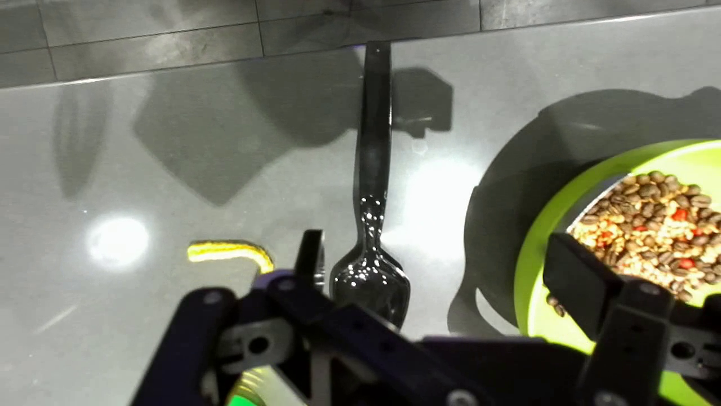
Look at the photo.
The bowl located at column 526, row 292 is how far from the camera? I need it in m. Around 0.251 metres
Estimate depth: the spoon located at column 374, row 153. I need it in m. Around 0.298 metres
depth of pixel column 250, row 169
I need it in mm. Around 301 millimetres
